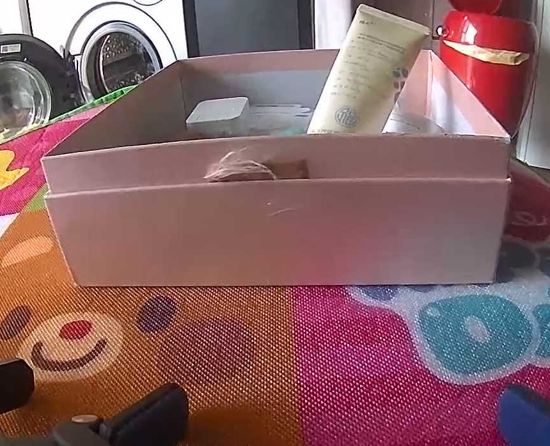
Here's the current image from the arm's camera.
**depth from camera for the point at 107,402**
about 15.9 centimetres

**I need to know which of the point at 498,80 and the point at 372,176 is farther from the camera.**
the point at 498,80

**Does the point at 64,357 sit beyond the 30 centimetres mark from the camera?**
no

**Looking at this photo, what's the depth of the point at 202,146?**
about 18.0 centimetres

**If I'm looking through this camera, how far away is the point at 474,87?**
about 107.1 centimetres

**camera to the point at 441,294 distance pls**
about 19.1 centimetres

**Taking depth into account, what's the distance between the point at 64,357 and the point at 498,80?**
about 112.7 centimetres

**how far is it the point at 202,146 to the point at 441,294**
about 11.5 centimetres

